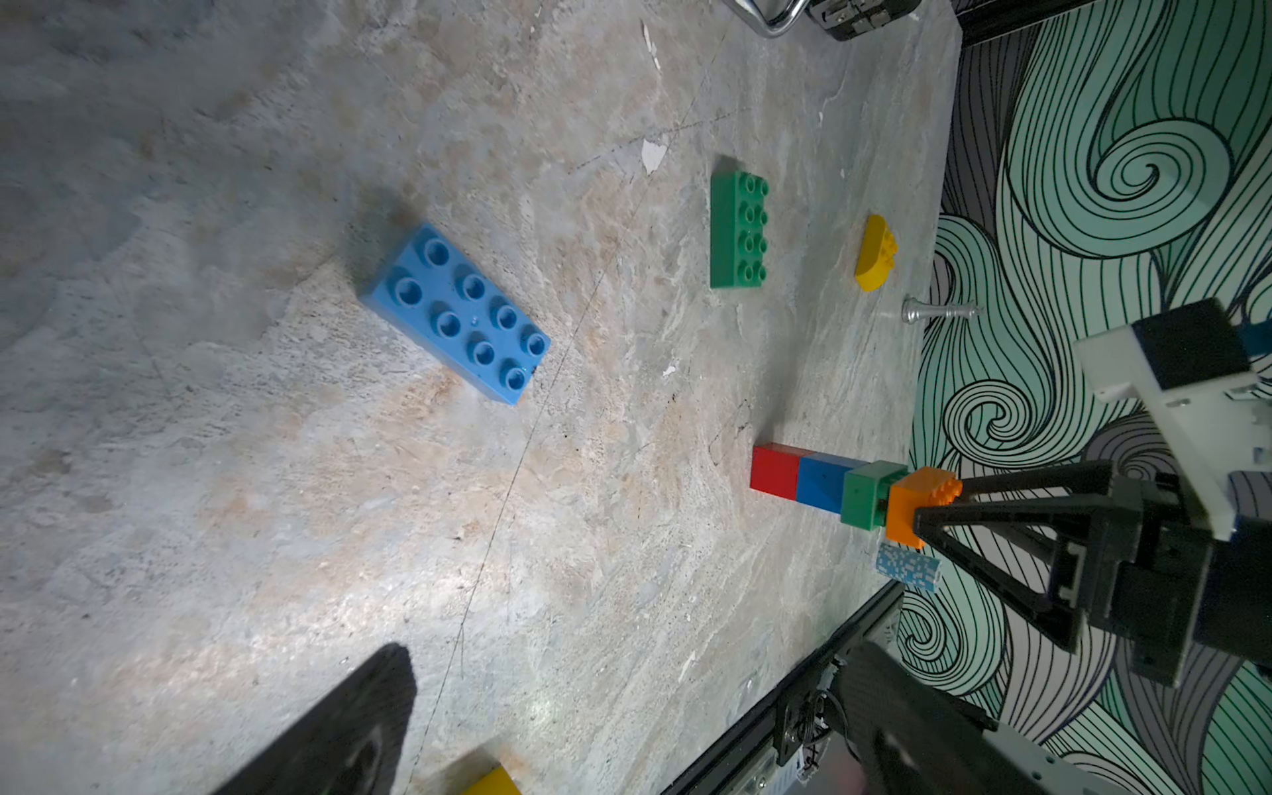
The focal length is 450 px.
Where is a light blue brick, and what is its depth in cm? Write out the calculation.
Pixel: (430, 293)
Opposite edges: (434, 355), (489, 282)
Size in the image = sqrt((489 - 434)**2 + (355 - 282)**2) = 91 px
True size ~ 3.2 cm
Depth = focal length * true size / size in the image = 450 * 3.2 / 91 = 15.8 cm
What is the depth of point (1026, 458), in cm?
61.4
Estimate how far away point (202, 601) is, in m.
0.139
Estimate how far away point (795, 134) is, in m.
0.343
